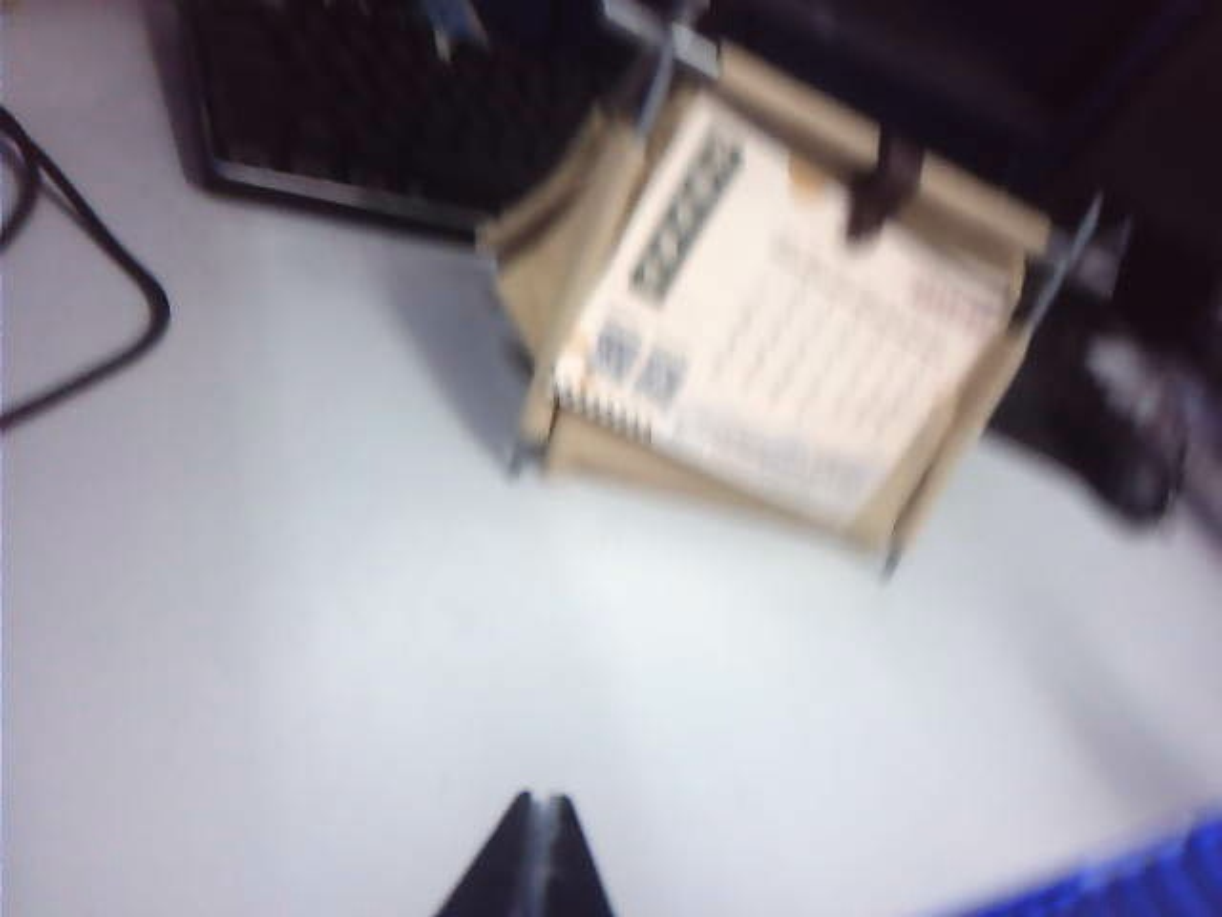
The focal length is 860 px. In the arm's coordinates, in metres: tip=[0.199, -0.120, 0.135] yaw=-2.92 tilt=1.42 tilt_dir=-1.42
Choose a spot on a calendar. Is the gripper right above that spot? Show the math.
Calendar: pixel (764, 325)
Spot straight below the gripper: below the picture
Gap right in the picture ≈ 0.084 m
Gap up in the picture ≈ 0.234 m
Picture right, in the arm's axes = (cos(yaw), sin(yaw)) = (cos(-2.92), sin(-2.92)) = (-0.976, -0.220)
Picture up, in the arm's axes = (-sin(yaw), cos(yaw)) = (0.220, -0.976)
Move = gap right * picture right + gap up * picture up = 0.084 * (-0.976, -0.220) + 0.234 * (0.220, -0.976) = (-0.031, -0.247) m
New position = tip + move = (0.199, -0.120) + (-0.031, -0.247) = (0.168, -0.367) m
Length of the move = sqrt((-0.031)^2 + (-0.247)^2) = 0.249 m
Lined up (within 0.02 m)? 0.249 >= 0.02, so no
